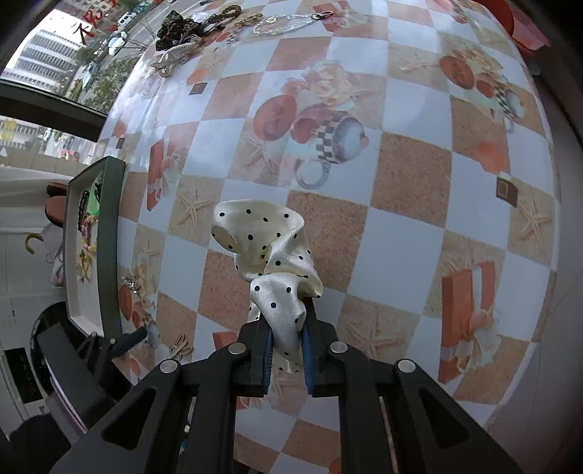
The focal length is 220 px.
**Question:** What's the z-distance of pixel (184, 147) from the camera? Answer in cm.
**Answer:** I'd say 21.8 centimetres.

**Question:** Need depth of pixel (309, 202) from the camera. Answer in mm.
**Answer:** Somewhere near 172 millimetres.

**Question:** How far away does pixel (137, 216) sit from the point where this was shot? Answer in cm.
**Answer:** Maybe 24.2 centimetres.

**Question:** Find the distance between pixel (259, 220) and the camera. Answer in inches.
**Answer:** The depth is 4.7 inches.

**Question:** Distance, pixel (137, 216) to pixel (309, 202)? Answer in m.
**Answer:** It's about 0.222 metres.

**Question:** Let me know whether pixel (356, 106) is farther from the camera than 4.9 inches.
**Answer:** Yes

